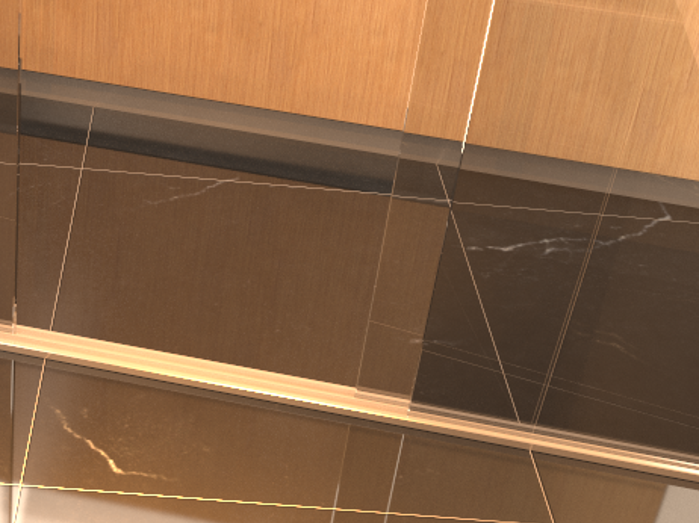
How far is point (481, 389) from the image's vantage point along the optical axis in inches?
107

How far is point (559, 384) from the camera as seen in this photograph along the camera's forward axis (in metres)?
2.70

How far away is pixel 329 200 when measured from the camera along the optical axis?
3611mm

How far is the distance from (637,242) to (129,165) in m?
1.58

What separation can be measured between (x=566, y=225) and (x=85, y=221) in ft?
4.32

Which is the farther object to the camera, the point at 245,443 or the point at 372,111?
the point at 372,111

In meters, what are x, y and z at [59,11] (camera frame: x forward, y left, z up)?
(3.74, 0.82, 0.71)

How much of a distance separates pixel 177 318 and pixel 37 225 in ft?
1.70

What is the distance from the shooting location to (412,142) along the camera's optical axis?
251cm

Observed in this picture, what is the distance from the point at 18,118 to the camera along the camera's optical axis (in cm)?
257

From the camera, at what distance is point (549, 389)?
2.70 m

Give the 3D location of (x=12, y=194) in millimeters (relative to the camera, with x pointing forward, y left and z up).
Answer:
(2646, 675, 136)

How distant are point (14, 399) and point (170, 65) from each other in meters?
1.43

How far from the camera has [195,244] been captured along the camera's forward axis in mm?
3300

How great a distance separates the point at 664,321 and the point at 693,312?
54 mm

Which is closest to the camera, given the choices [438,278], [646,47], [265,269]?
[646,47]

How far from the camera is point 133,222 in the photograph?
3.35m

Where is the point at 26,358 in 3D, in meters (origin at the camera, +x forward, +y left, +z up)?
(2.77, 0.68, -0.21)

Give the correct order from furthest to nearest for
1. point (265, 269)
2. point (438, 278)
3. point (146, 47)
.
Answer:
point (146, 47)
point (265, 269)
point (438, 278)

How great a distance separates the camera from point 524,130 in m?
2.45

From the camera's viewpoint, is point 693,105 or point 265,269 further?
point 265,269

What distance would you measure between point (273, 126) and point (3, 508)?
1805mm

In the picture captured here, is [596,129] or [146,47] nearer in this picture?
[596,129]
